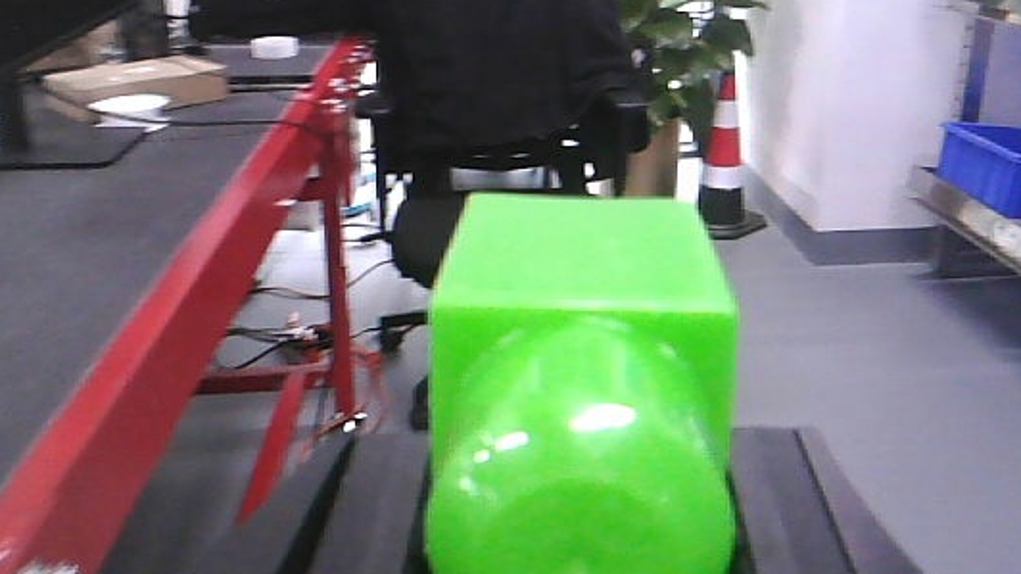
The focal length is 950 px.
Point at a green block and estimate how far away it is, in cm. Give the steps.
Pixel: (584, 361)
Edge pixels: (430, 458), (728, 458)
Size in pixels = 728 - 430 = 298 px
Actual size ≈ 2.9 cm
Depth = focal length * actual size / size in pixels = 950 * 2.9 / 298 = 9.2 cm
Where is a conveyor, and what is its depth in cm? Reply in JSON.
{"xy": [83, 265], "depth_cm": 98.4}
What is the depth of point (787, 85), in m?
2.989
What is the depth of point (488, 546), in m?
0.085
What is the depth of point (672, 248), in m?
0.111
